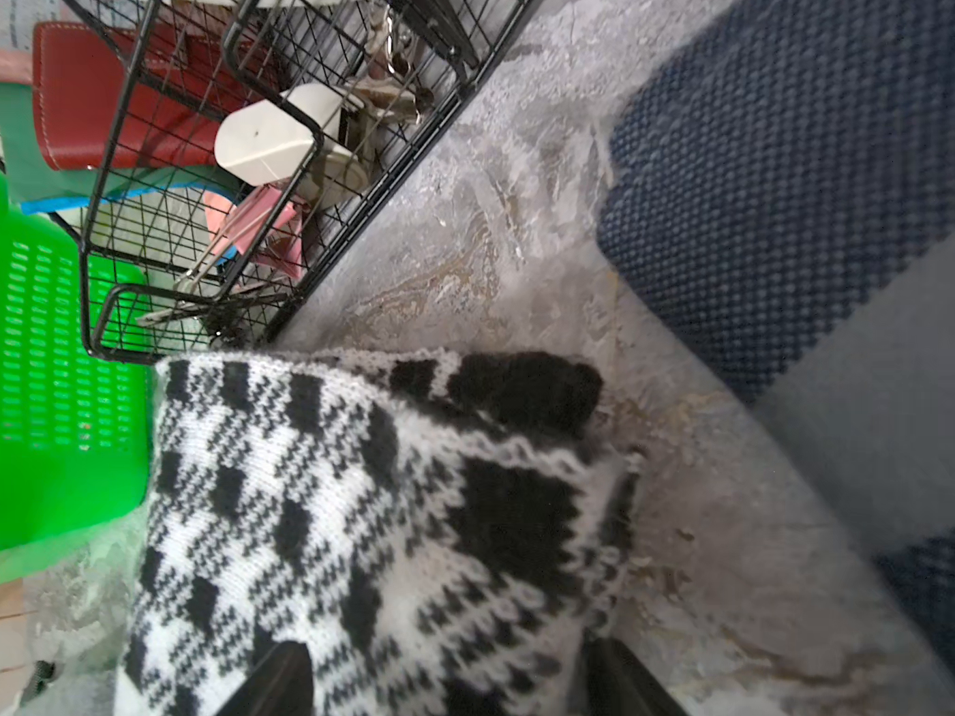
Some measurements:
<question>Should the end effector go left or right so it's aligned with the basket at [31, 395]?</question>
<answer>Left.</answer>
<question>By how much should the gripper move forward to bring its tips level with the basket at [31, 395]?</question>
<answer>198 mm.</answer>
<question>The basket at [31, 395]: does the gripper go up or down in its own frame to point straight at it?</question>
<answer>Down.</answer>
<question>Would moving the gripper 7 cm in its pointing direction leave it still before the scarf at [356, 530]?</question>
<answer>No.</answer>
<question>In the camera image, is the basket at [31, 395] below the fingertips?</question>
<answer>No.</answer>
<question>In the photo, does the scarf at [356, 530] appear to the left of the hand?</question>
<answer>Yes.</answer>
